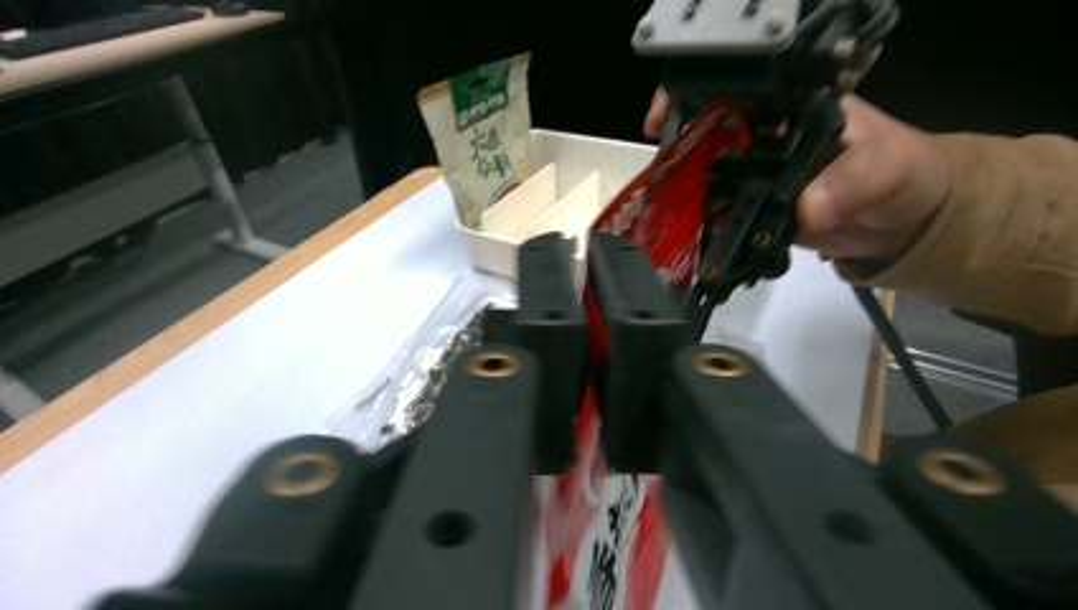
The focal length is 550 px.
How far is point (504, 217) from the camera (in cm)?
52.7
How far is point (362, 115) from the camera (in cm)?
151.2
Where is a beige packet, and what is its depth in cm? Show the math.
Pixel: (474, 105)
Opposite edges: (470, 72), (511, 189)
Size in the image = √((511 - 470)² + (189 - 72)²) = 124 px
Physical size ≈ 11.7 cm
Distance from the camera = focal length · physical size / size in the image = 550 · 11.7 / 124 = 51.9 cm
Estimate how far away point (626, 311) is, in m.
0.09
